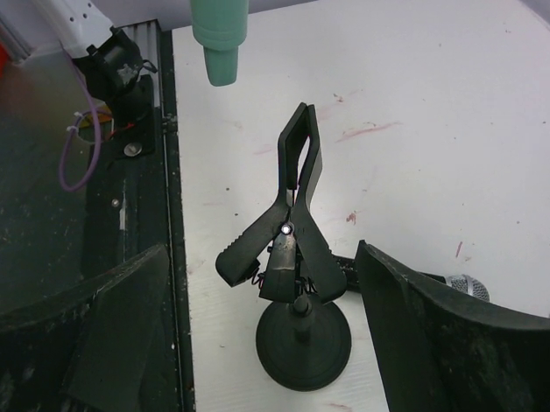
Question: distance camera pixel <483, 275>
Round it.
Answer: 0.42m

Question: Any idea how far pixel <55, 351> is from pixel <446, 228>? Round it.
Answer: 0.47m

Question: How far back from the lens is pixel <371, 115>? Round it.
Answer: 0.57m

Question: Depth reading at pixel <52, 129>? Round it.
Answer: 0.62m

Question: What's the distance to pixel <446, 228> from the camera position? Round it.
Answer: 0.45m

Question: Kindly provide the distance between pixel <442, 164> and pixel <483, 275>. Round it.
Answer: 0.17m

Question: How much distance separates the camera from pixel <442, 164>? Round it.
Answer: 0.51m

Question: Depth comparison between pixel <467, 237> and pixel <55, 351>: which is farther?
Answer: pixel <467, 237>

